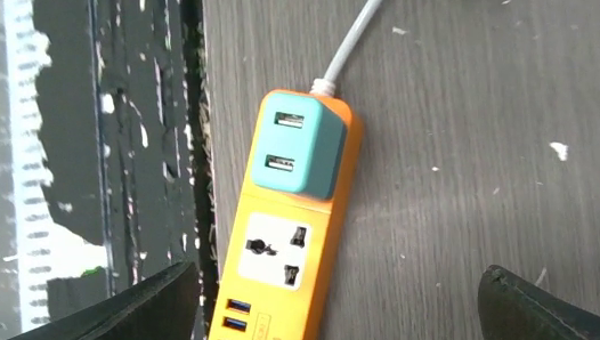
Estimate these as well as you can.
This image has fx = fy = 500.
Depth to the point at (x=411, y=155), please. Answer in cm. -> Roughly 26.2 centimeters from the viewpoint.
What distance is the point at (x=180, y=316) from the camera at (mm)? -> Roughly 136 millimeters.
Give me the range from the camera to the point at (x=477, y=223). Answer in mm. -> About 247 millimeters.
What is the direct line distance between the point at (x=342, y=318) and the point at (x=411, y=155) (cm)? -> Around 9.6 centimeters, point to point.
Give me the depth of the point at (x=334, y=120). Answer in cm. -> I'd say 21.5 centimeters.
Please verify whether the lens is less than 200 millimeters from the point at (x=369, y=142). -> No
